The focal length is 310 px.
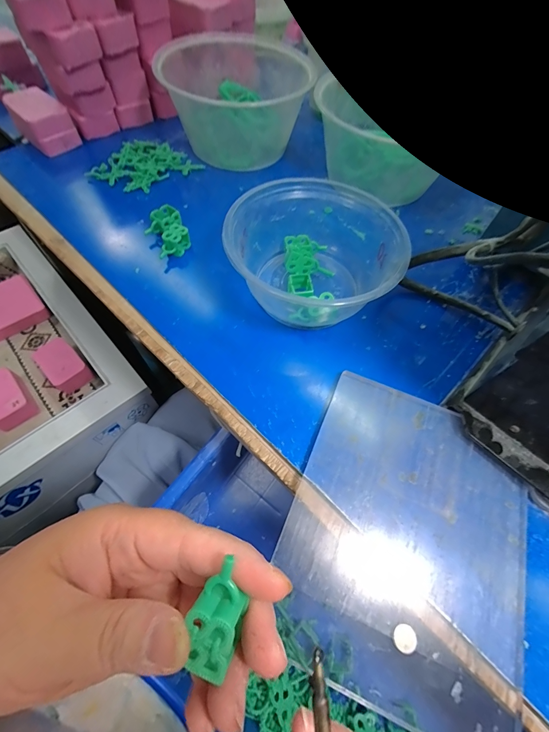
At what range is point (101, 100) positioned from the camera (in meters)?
0.358

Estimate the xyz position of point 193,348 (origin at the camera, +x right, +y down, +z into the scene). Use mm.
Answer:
(-64, -14, 247)

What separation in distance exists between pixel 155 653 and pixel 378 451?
0.157 m

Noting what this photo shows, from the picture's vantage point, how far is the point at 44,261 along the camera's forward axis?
470mm

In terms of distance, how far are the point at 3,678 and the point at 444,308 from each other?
0.331 metres

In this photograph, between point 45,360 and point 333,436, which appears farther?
point 45,360

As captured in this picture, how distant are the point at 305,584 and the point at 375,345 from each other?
0.572 feet

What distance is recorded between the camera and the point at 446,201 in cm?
35.5

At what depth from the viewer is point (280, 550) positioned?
182mm

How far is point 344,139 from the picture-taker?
0.327 m

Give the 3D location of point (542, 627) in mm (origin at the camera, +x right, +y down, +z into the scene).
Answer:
(145, 142, 170)

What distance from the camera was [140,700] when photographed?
0.201 m

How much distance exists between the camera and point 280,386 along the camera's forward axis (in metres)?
0.236

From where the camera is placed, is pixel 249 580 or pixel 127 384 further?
pixel 127 384

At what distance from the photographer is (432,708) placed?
0.149 metres

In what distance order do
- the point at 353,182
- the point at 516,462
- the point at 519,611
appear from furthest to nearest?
the point at 353,182
the point at 516,462
the point at 519,611

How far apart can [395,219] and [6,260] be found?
60.0cm

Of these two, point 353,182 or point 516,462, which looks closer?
point 516,462

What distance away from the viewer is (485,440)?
0.677 ft

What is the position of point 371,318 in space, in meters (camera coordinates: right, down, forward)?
(0.084, -0.041, 0.271)

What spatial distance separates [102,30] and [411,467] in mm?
492

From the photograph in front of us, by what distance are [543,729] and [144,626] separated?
204mm

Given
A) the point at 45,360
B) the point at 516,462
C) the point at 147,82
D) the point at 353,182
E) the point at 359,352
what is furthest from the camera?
the point at 45,360
